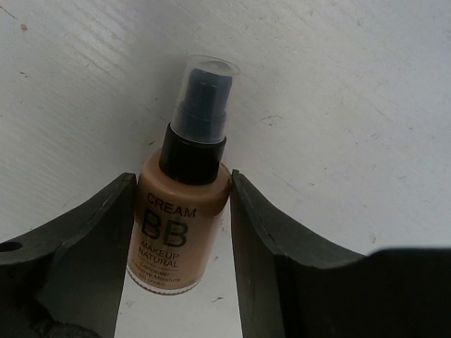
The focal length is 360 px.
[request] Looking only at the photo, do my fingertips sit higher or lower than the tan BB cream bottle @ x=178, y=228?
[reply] Higher.
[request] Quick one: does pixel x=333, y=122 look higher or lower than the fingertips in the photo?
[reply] Higher.
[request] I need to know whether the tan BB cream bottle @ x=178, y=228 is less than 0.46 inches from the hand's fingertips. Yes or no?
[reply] No.
